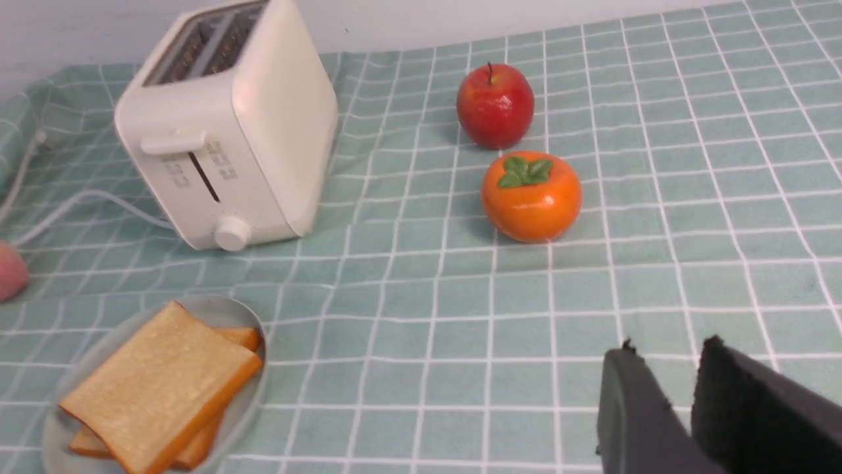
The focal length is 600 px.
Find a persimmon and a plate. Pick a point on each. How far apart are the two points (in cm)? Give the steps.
Persimmon: pixel (530, 193), depth: about 48.4 cm
Plate: pixel (220, 311), depth: about 52.8 cm
Offset across the image: about 28.5 cm
Depth offset = 52.8 - 48.4 = 4.4 cm
Distance = sqrt(offset across the image^2 + depth offset^2) = sqrt(28.5^2 + 4.4^2) = 28.8 cm
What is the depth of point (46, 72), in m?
0.941
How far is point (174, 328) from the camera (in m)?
0.497
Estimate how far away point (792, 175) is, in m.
0.511
